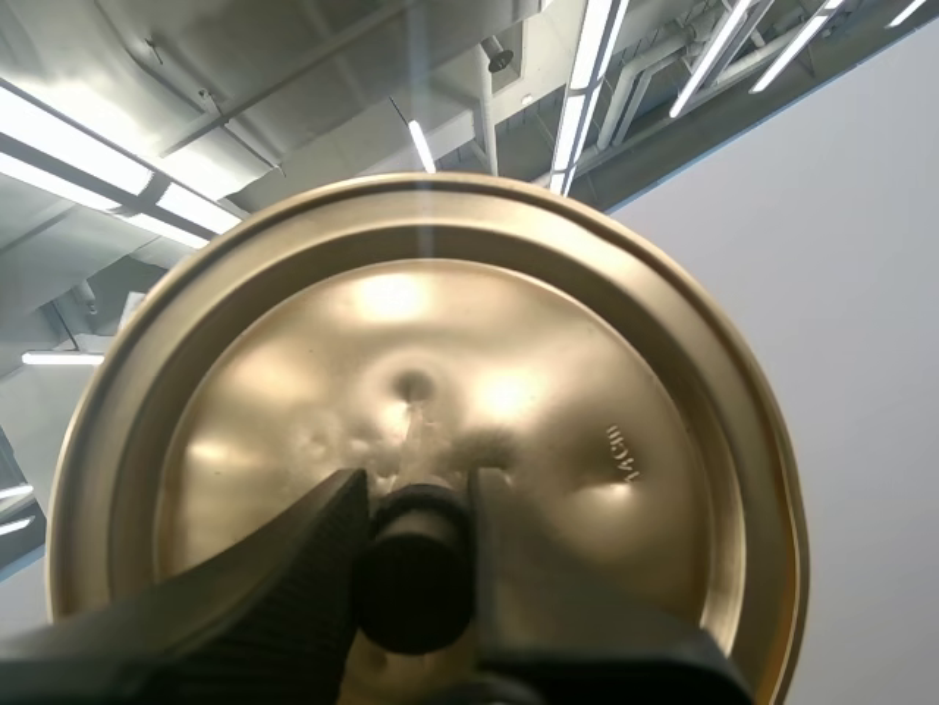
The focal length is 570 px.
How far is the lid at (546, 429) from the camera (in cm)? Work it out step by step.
Real size ≈ 16.2 cm
Edges: (97, 375), (791, 459)
Apparent size = √((791 − 97)² + (459 − 375)²) = 699 px
Distance from the camera = focal length × real size / apparent size = 570 × 16.2 / 699 = 13.2 cm
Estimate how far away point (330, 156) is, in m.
2.963
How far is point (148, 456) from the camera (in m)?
0.136
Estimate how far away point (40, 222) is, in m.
2.352
